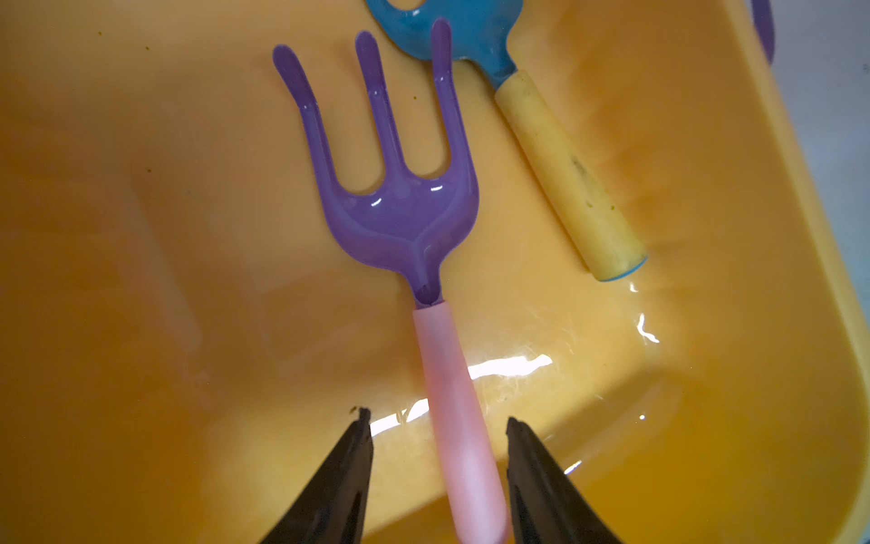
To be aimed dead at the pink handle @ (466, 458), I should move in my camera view down.
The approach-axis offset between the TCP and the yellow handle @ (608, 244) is 6.8 centimeters.
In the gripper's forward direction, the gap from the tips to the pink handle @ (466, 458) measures 1.9 centimeters.
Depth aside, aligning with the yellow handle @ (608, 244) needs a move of 8.0 centimeters right and 3.4 centimeters up.
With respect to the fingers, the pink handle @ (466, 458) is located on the right.
